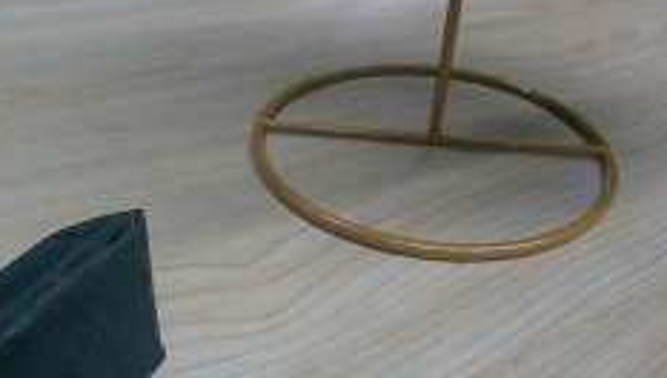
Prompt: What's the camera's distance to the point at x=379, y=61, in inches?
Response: 14.0 in

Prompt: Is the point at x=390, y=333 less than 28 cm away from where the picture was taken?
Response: Yes

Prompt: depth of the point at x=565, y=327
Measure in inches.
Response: 7.4 in

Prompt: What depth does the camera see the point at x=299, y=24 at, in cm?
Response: 39.9 cm

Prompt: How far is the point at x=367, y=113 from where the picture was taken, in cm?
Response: 30.2 cm

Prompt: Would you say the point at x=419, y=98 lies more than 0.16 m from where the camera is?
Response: Yes

